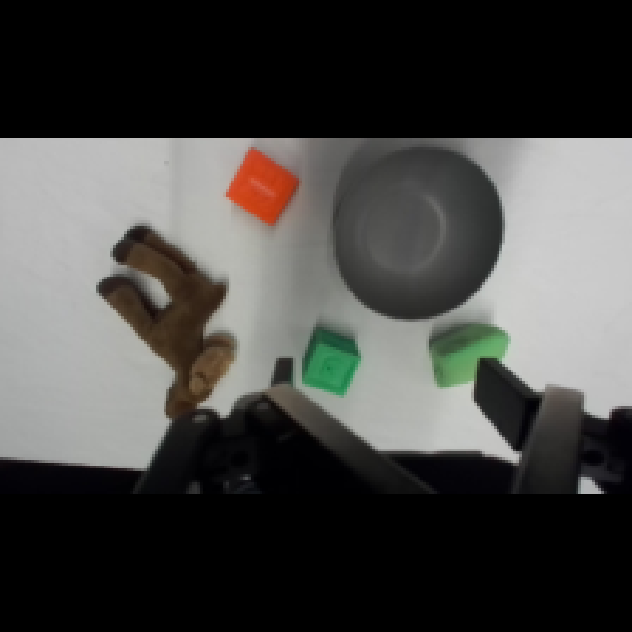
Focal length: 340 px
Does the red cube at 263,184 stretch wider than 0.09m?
No
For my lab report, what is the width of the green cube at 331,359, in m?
The green cube at 331,359 measures 0.061m across.
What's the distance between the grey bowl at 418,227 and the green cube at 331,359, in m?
The green cube at 331,359 lies at a distance from the grey bowl at 418,227 of about 0.189m.
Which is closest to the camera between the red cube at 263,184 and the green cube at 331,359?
Depth-wise, of the red cube at 263,184 and the green cube at 331,359, the nearer is the red cube.
